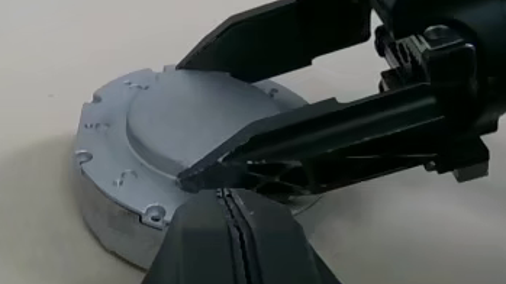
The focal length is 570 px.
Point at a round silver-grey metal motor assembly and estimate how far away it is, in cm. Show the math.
Pixel: (148, 125)
Edge pixels: (84, 219), (222, 74)
Span in the image = sqrt((222 - 84)**2 + (219 - 74)**2) = 200 px
Real span ~ 7.3 cm
Depth = focal length * real span / span in the image = 570 * 7.3 / 200 = 20.8 cm
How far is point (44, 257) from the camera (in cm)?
18.7
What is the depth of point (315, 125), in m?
0.144
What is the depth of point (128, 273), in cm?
18.7
